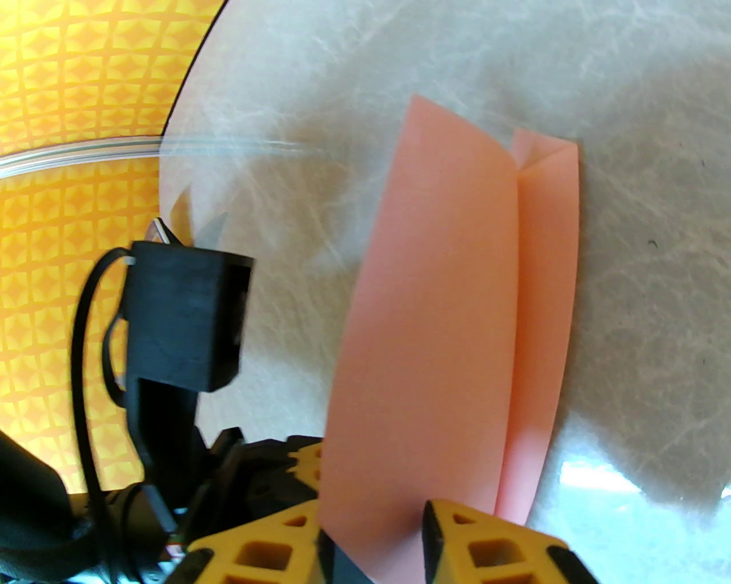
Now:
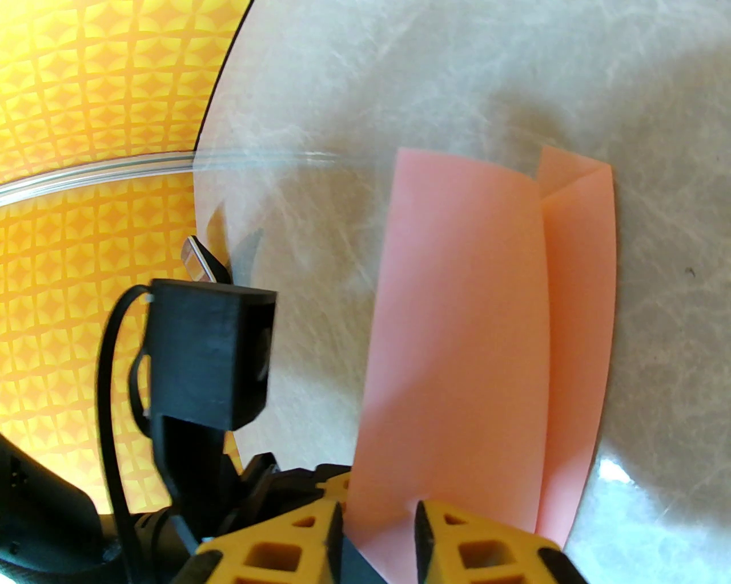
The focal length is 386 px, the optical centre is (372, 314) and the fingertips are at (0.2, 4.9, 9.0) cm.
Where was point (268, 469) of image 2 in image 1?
[236, 443]
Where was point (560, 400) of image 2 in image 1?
[527, 366]
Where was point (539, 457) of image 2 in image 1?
[502, 425]
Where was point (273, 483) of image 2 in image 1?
[244, 454]
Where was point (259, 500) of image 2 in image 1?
[231, 471]
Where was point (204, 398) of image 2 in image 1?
[181, 358]
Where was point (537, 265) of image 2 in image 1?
[507, 233]
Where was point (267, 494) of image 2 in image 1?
[239, 464]
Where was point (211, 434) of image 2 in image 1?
[184, 402]
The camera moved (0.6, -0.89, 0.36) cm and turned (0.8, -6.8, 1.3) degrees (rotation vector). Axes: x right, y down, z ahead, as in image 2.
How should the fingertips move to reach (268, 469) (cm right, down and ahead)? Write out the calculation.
Same point in image 1: (236, 443)
Lens distortion: too large to triangulate
Depth by eye ~ 16.3 cm
Right of the camera ~ -4.8 cm
Down from the camera ~ 7.2 cm
Offset = (right, down, depth) - fingertips = (-4.8, 7.2, 16.3) - (0.2, 4.9, 9.0) = (-5.0, 2.3, 7.3) cm
Between the fingers? no
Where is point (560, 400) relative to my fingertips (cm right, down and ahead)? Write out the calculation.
Same point in image 1: (527, 366)
Lens distortion: too large to triangulate
Depth by eye ~ 9.9 cm
Right of the camera ~ 5.4 cm
Down from the camera ~ 2.5 cm
Offset = (right, down, depth) - fingertips = (5.4, 2.5, 9.9) - (0.2, 4.9, 9.0) = (5.2, -2.4, 0.9) cm
Between the fingers? no
